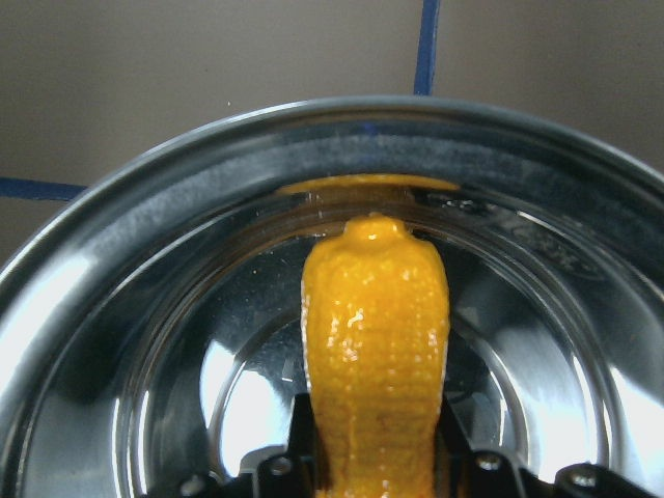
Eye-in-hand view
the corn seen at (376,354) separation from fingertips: 0.041 m
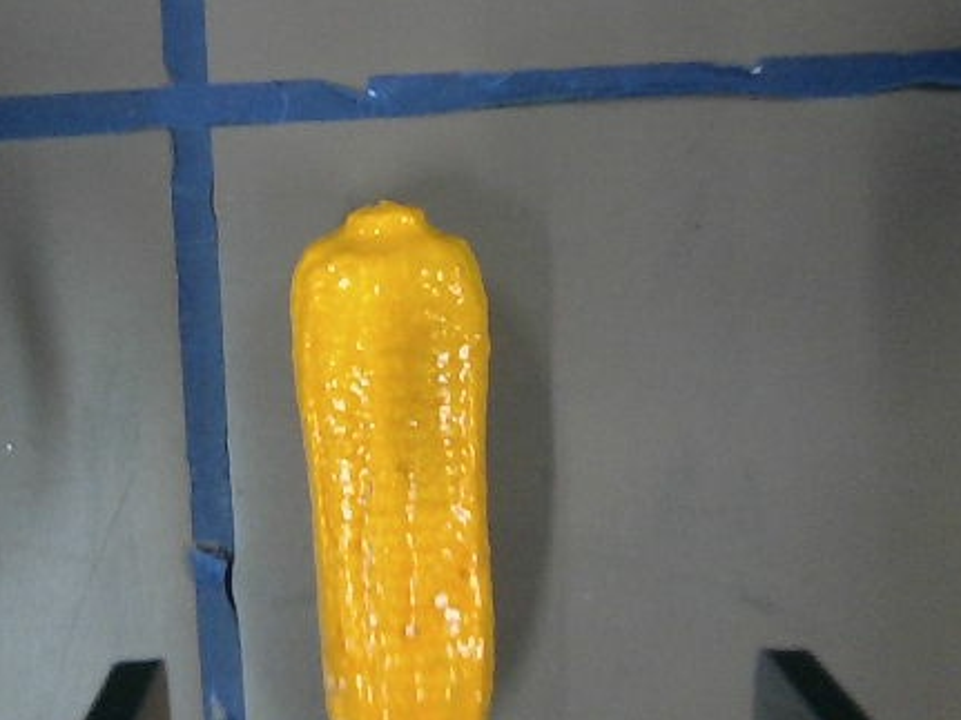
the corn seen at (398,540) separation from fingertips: 0.050 m
